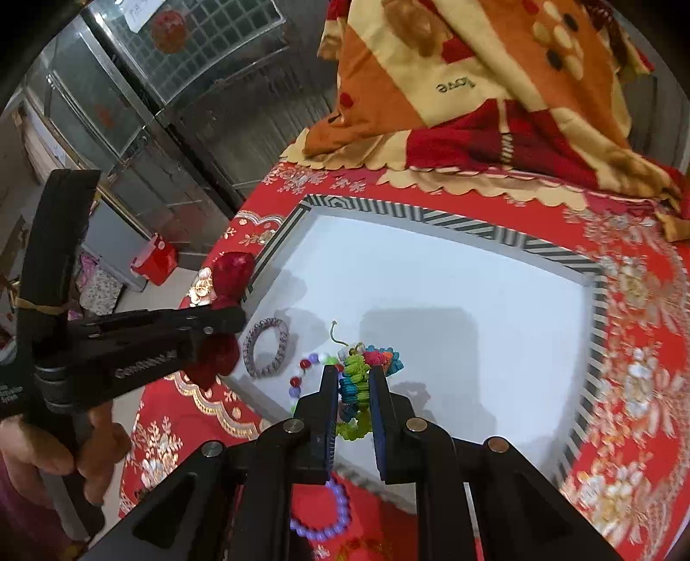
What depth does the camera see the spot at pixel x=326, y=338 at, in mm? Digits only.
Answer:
242
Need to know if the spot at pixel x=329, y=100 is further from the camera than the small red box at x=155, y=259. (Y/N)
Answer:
N.
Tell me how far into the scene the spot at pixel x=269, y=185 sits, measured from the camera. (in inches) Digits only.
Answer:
16.3
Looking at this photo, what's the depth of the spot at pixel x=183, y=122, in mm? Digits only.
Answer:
691
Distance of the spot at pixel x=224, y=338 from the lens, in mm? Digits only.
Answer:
176
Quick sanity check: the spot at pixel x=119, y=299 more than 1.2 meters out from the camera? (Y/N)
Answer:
Y.
